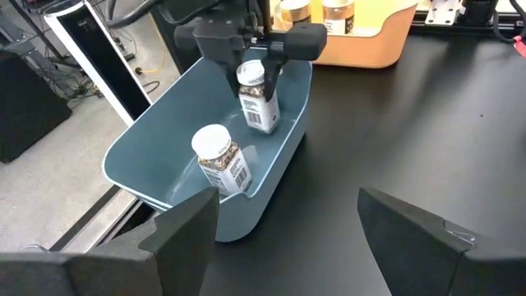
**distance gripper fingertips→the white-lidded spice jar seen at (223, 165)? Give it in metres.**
0.22 m

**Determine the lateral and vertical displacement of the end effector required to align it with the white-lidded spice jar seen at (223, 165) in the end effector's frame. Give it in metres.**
left 0.06 m, down 0.07 m

